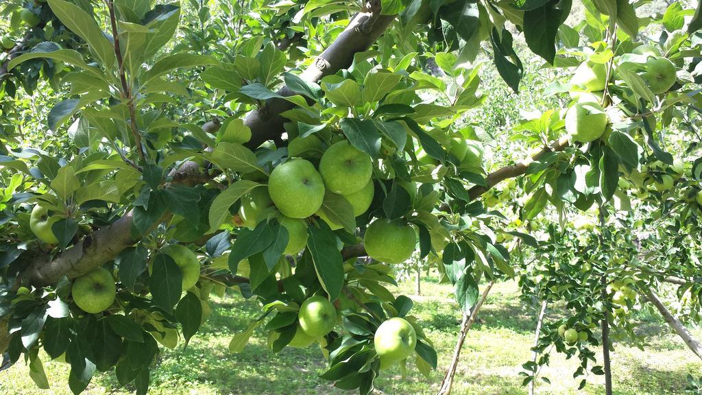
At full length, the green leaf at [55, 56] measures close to 0.117 metres.
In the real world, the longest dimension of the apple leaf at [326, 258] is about 0.097 metres.
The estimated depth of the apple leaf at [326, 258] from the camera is 0.860 metres.
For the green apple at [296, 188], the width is 0.071 metres.
